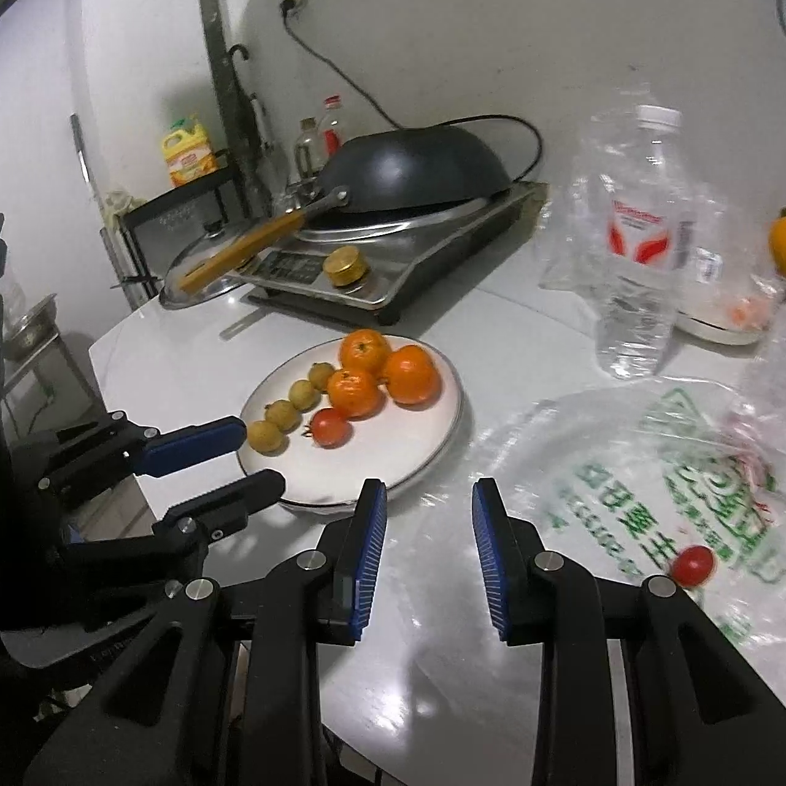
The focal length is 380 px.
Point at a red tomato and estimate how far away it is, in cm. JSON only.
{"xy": [329, 427], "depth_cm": 26.6}
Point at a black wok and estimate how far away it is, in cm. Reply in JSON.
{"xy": [410, 166], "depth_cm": 41.9}
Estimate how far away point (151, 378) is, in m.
0.412
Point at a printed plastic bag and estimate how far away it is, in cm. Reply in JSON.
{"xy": [649, 480], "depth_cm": 22.4}
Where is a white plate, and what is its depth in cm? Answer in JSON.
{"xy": [410, 443], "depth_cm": 27.2}
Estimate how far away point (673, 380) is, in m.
0.229
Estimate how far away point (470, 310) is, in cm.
41.2
